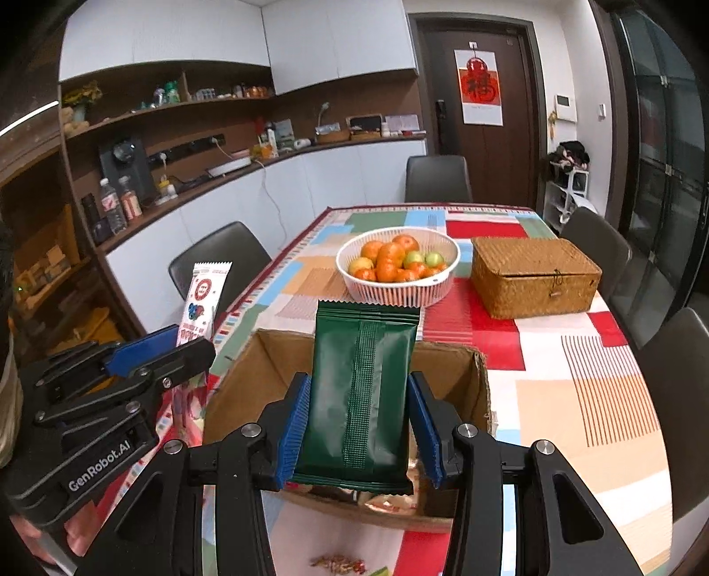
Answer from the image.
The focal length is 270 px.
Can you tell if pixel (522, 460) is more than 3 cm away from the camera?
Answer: yes
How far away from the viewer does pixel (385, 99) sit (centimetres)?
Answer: 157.3
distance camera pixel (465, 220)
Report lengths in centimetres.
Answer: 82.1
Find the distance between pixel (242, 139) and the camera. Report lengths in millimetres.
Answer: 1640
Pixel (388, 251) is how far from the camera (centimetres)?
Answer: 55.6
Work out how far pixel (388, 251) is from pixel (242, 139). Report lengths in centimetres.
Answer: 183.0
